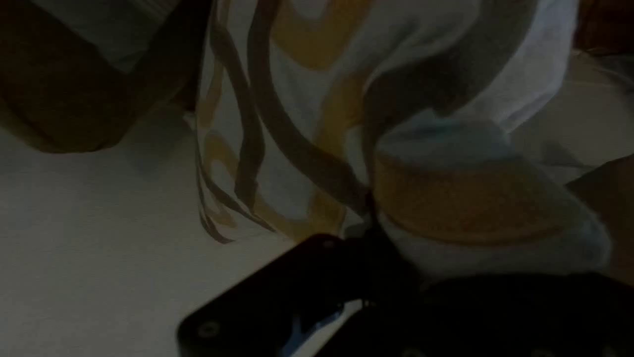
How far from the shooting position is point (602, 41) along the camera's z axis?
1.33 m

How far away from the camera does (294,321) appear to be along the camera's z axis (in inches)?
4.15

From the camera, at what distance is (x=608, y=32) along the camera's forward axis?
1298 mm

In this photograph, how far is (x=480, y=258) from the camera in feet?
0.33

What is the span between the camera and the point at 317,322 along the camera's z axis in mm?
118

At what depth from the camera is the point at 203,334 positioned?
0.08 meters

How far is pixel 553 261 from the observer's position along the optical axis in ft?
0.32

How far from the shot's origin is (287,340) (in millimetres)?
98

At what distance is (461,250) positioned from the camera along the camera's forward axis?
0.10 m
